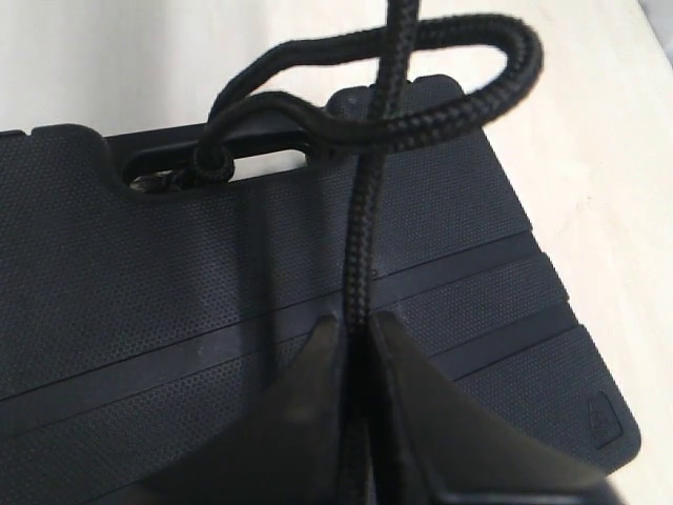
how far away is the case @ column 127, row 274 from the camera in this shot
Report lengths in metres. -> roughly 0.192 m
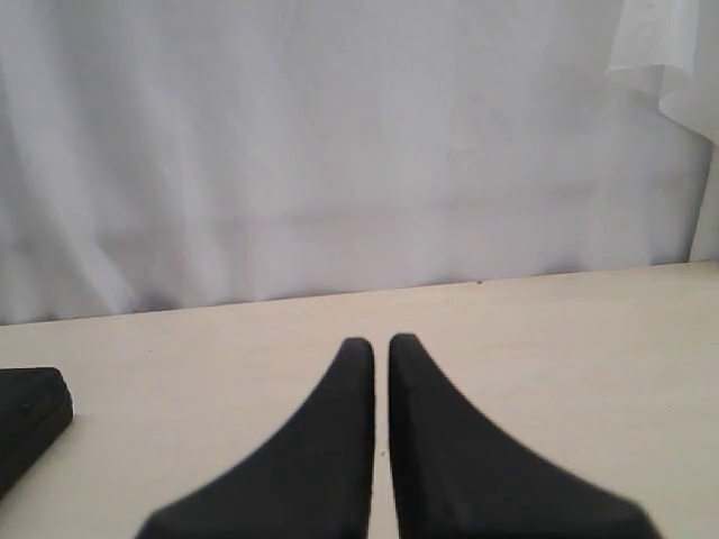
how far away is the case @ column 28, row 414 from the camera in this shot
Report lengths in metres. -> roughly 0.467 m
